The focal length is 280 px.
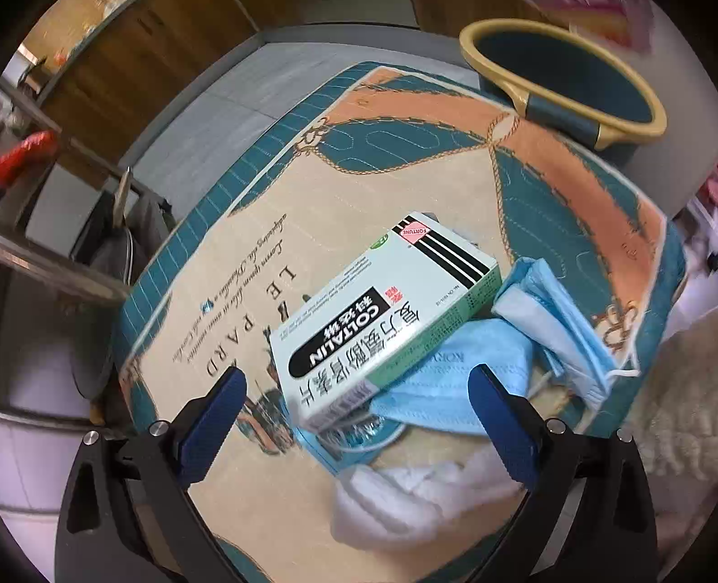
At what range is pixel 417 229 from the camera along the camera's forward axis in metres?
0.15

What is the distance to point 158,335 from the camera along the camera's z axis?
0.23 metres

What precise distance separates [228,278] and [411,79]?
0.865ft

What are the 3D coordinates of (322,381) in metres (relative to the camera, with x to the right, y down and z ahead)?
(-0.017, 0.043, 0.127)

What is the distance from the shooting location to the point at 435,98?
0.680 ft

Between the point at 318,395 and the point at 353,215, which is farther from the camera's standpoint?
the point at 353,215

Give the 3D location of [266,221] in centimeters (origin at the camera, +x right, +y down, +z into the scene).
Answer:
(-7.8, -5.9, 22.2)

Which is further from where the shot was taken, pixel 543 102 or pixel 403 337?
pixel 543 102

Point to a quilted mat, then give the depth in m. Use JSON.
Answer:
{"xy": [404, 187], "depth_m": 0.192}

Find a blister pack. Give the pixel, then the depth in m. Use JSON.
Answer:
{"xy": [354, 436], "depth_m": 0.138}

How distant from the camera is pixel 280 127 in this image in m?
0.26

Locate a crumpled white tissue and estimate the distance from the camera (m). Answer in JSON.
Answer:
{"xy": [417, 499], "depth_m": 0.096}

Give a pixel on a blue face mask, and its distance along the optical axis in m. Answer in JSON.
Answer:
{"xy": [453, 382], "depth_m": 0.118}

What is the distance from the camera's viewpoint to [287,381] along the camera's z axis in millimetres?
140

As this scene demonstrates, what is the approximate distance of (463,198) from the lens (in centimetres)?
17.5

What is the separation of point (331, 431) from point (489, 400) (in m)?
0.09

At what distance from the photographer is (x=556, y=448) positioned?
0.171 ft

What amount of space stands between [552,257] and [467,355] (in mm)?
90

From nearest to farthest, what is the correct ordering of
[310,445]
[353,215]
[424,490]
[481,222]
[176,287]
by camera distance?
[424,490], [310,445], [481,222], [353,215], [176,287]

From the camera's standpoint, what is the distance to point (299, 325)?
0.16 m

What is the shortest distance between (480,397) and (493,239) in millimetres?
106
